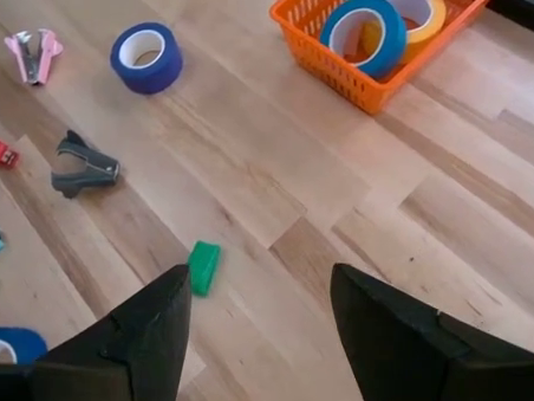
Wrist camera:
In the gripper's forward direction, the gap from the tips to the blue roll seen at (372,31) measures 22.2 cm.
In the gripper's forward direction, the gap from the tips to the small green block seen at (204,265) measures 15.0 cm.
Getting the TCP in line with the blue roll seen at (372,31) takes 9.6 cm to the right and 8.4 cm up.
Measured against the claw, the small green block seen at (204,265) lies left.
